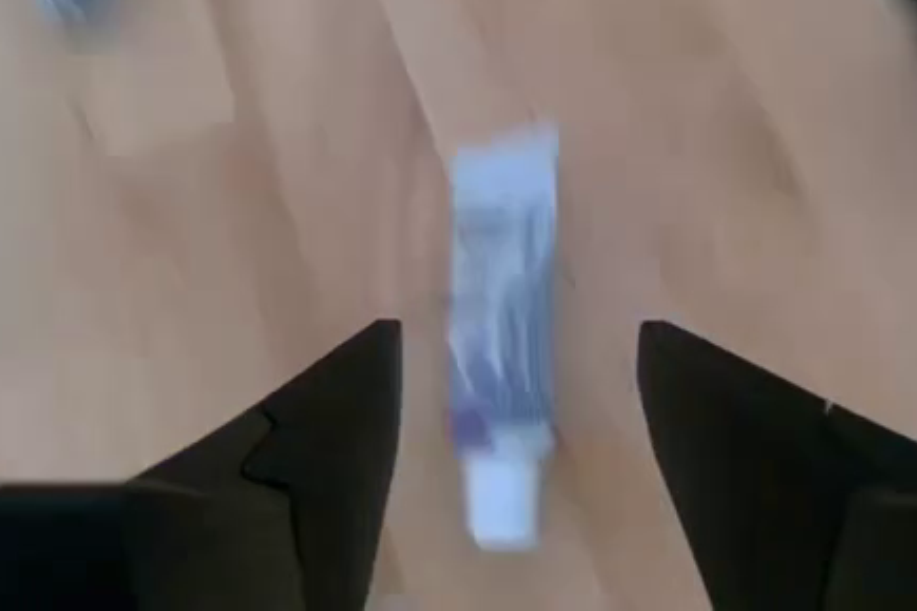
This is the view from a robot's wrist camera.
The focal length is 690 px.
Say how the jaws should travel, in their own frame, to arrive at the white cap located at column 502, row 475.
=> left 1 mm; down 52 mm; forward 35 mm
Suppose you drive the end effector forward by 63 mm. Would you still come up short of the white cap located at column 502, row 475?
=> nope
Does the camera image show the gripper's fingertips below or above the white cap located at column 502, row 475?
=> above
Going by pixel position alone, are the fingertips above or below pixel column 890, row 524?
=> above
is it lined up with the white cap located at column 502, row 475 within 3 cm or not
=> nope
